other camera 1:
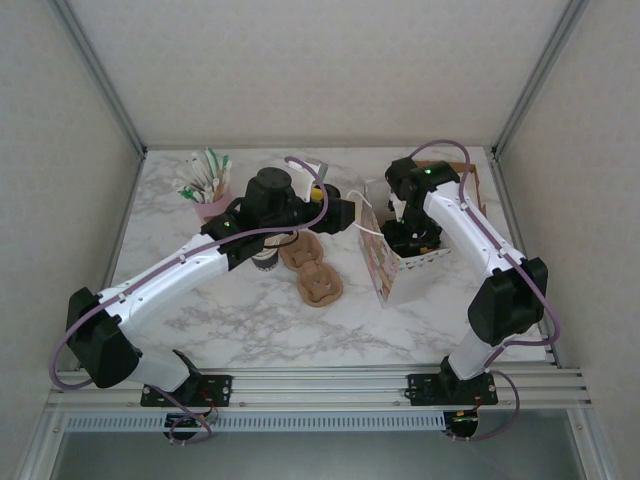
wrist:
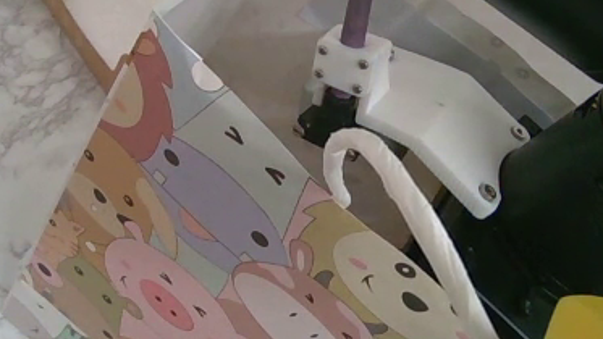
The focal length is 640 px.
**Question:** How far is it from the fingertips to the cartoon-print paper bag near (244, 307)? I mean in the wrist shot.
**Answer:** 13.3 centimeters

